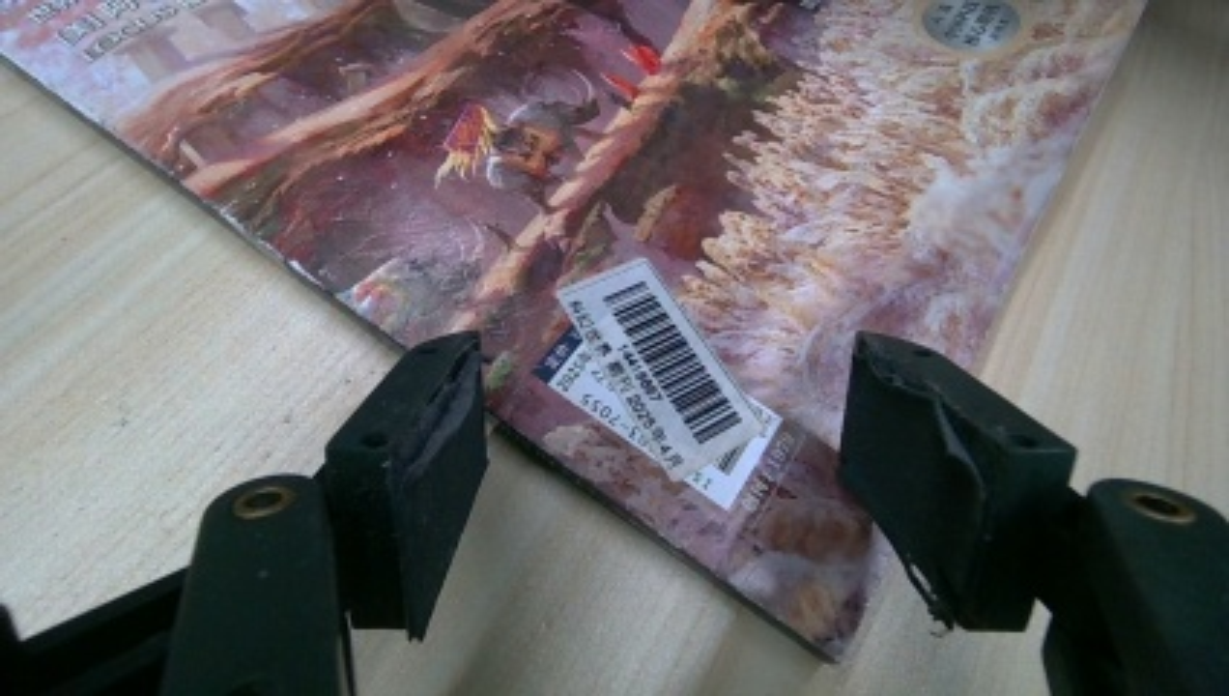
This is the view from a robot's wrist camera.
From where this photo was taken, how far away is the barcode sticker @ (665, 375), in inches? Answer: I'd estimate 4.4 in.
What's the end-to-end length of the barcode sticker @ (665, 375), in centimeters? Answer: Approximately 4.0 cm.
